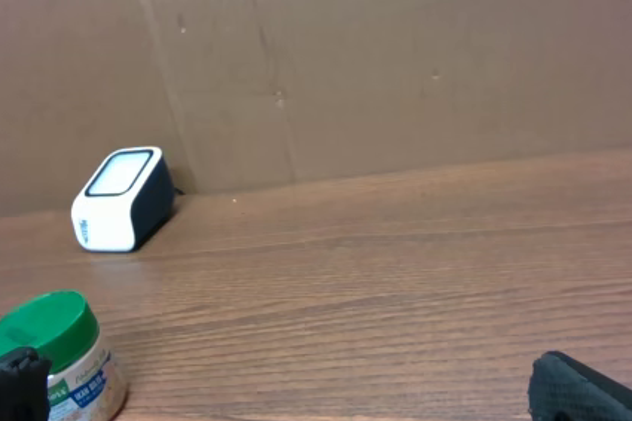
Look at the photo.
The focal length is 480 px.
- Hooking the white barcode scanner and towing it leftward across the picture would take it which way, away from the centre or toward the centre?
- away from the centre
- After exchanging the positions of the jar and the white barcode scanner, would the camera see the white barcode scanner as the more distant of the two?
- no
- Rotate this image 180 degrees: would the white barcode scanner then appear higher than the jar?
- no
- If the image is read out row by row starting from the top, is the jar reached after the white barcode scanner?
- yes
